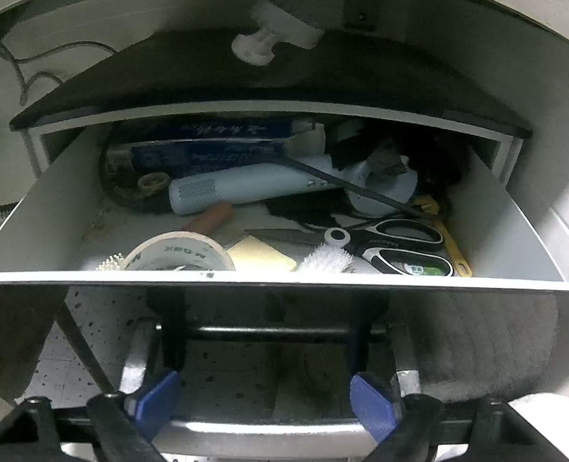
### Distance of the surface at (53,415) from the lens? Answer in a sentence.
Relative to the camera, the surface at (53,415) sits at a depth of 68mm.

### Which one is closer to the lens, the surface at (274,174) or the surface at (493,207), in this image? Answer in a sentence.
Of the surface at (493,207) and the surface at (274,174), the one nearer the lens is the surface at (493,207).

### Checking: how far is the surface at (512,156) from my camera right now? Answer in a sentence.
The z-distance from the camera to the surface at (512,156) is 288mm.

